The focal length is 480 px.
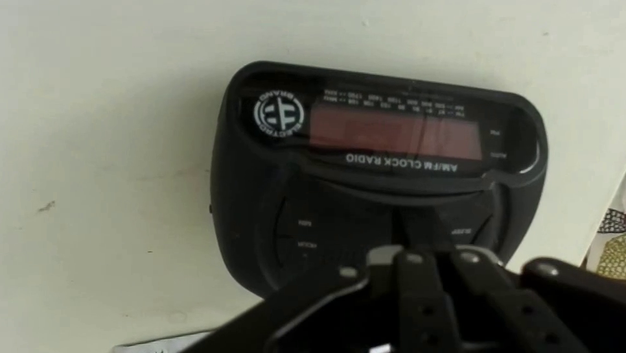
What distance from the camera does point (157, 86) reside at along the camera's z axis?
0.20 meters

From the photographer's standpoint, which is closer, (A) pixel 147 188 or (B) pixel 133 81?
(B) pixel 133 81

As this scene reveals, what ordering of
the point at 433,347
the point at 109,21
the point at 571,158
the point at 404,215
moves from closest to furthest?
the point at 433,347, the point at 404,215, the point at 109,21, the point at 571,158

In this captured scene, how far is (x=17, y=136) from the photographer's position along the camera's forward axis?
205 millimetres

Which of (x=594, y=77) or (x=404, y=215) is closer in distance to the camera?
(x=404, y=215)

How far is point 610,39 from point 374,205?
126mm

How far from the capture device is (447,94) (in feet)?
0.62

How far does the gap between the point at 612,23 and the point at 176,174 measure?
0.650 feet

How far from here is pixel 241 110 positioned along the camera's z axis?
174 millimetres

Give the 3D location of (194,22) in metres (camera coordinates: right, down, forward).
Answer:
(-0.045, -0.059, 0.185)

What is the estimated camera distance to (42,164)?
0.696 ft

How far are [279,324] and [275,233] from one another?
3.21 inches

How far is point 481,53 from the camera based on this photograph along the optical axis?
0.644 feet

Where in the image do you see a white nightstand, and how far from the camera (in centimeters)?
(109, 137), 20.7 centimeters

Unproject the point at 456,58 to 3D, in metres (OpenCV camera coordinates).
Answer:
(0.060, -0.049, 0.197)

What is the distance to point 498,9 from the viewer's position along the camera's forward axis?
18.8 centimetres

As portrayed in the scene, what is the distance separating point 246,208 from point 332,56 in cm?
7.1

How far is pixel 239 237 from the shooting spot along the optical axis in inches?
7.33
